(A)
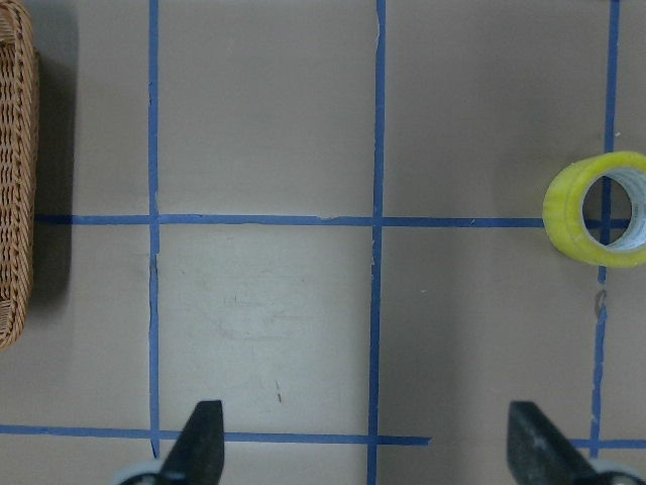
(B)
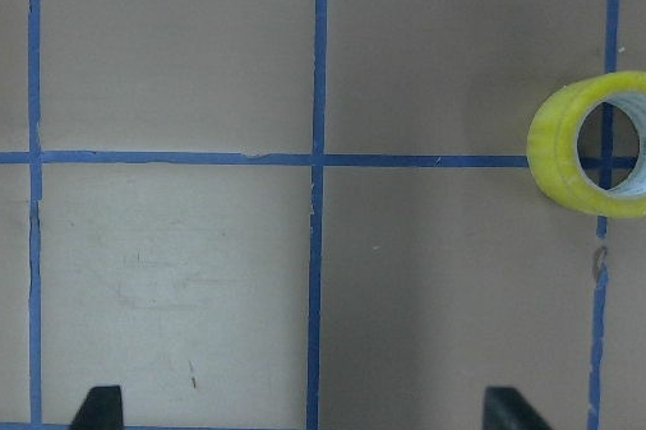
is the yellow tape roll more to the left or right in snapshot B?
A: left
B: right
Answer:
B: right
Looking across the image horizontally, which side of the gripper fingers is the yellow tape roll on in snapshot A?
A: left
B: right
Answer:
B: right
